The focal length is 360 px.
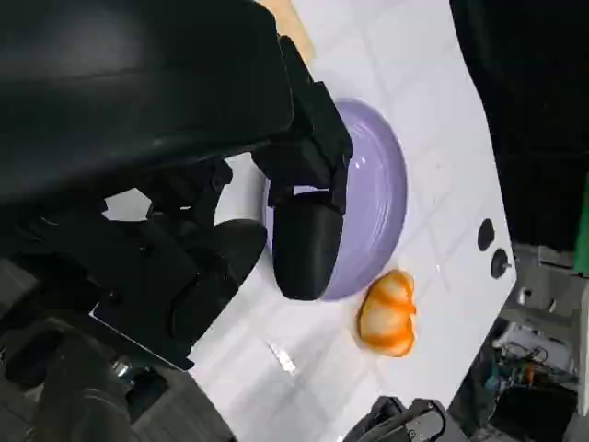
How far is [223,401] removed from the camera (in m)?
0.322

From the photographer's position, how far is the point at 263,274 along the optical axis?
1.092 ft

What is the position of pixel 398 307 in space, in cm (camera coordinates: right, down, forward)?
(11.4, 9.8, 41.7)

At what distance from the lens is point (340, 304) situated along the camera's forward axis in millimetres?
404

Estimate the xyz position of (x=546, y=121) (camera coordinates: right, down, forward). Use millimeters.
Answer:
(506, -209, 735)

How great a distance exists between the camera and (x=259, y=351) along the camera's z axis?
340 millimetres

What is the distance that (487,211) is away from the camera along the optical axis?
0.605 metres

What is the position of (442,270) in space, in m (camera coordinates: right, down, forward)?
(0.212, 0.071, 0.538)

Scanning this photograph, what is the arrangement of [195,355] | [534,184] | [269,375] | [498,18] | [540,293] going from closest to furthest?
[195,355], [269,375], [498,18], [534,184], [540,293]

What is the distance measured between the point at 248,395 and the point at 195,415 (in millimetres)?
904

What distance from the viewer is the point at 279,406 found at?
366 millimetres

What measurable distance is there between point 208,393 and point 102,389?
0.224 metres

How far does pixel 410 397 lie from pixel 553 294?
2.210 metres

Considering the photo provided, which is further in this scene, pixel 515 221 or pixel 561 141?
pixel 515 221

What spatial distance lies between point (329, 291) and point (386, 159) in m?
0.157

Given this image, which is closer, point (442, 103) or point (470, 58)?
point (442, 103)

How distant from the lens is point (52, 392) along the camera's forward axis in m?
0.445

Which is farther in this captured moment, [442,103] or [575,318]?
[575,318]

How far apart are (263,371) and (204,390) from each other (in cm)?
6.0

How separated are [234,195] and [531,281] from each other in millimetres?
2149

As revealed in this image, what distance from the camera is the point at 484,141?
56.8 centimetres

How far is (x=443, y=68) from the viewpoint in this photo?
470 mm

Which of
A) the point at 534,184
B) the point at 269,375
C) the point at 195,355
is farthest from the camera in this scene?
the point at 534,184
